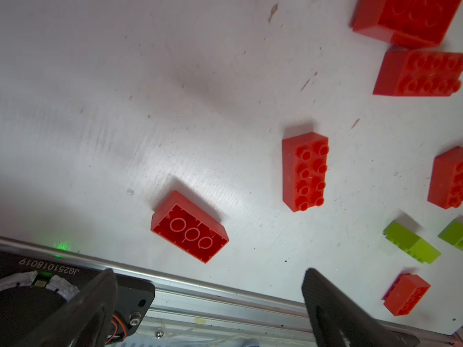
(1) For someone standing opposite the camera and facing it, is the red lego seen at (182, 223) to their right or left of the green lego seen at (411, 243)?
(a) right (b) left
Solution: (a) right
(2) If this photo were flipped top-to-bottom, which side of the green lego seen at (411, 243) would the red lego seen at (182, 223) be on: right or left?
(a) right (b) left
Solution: (b) left
